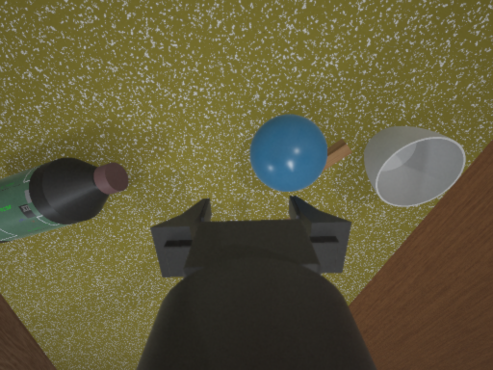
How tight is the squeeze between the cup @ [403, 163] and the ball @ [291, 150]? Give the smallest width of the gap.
About 0.044 m.
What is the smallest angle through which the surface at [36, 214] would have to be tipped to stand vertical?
About 88 degrees.
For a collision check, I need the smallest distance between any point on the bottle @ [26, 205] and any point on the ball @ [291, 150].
About 0.133 m.
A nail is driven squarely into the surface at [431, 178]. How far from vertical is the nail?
About 83 degrees.
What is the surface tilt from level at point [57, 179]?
About 58 degrees.
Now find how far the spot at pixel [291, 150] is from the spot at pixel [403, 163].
About 0.155 m.
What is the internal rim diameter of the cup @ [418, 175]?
About 0.068 m.
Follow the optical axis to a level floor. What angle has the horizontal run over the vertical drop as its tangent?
About 34 degrees.
